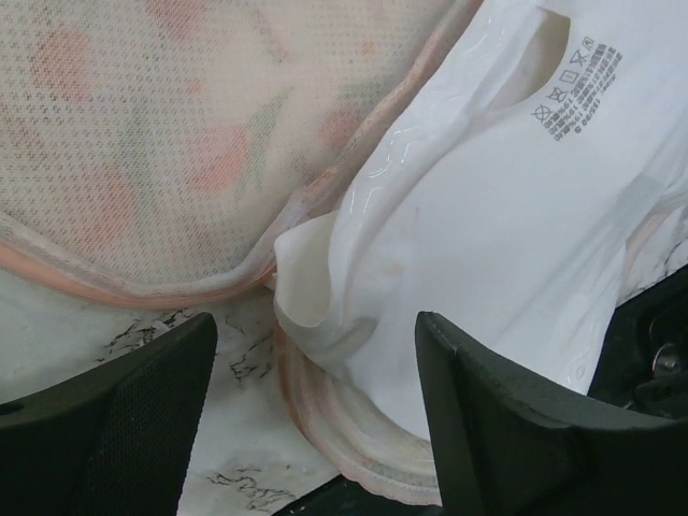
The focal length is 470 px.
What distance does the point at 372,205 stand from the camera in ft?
0.511

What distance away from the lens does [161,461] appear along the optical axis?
0.325ft

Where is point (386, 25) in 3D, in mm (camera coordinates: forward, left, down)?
(201, -18, -100)

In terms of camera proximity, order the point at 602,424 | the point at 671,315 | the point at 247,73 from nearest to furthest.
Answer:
the point at 602,424, the point at 247,73, the point at 671,315

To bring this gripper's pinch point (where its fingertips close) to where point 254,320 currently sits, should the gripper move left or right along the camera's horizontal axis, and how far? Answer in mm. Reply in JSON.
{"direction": "left", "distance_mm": 27}

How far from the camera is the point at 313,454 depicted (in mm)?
209

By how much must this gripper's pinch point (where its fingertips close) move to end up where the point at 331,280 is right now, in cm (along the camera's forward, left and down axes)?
(0.4, -0.5, -1.3)

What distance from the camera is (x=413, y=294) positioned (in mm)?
168

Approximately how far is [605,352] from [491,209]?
18.2cm

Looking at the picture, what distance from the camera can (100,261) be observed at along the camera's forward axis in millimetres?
162

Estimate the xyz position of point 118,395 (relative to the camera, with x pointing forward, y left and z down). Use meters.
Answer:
(0.081, 0.040, 0.024)

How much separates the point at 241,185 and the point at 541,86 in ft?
0.381

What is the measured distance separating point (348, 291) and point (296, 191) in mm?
50

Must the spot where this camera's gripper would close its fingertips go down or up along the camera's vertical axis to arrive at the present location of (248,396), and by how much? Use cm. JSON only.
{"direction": "down", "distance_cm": 3.7}

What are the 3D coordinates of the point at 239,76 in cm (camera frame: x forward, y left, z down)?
(17.6, 4.0, -6.9)

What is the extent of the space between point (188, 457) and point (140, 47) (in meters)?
0.134

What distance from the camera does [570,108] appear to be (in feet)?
0.534

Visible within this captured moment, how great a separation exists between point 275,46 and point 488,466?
0.164 meters

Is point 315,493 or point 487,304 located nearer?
point 487,304

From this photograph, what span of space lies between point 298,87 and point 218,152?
42 mm

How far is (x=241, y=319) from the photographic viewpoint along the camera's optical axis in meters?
0.187

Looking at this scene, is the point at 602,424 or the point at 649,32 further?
the point at 649,32

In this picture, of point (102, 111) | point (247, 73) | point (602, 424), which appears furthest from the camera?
point (247, 73)

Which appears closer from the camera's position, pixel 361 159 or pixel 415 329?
pixel 415 329

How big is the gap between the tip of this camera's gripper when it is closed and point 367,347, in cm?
2.7

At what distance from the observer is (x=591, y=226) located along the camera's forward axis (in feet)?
0.607

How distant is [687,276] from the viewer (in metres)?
0.314
